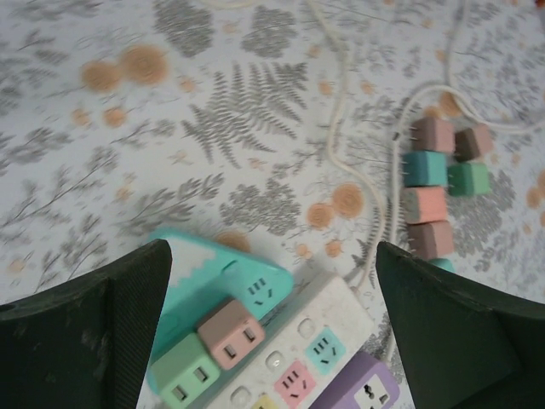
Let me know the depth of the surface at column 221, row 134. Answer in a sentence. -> Along the camera's viewing axis, the surface at column 221, row 134 is 33.3 cm out.
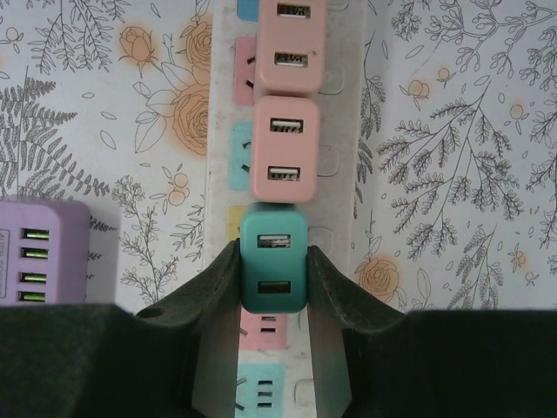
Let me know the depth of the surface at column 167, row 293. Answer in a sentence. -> Along the camera's viewing axis, the surface at column 167, row 293 is 20.4 cm out.
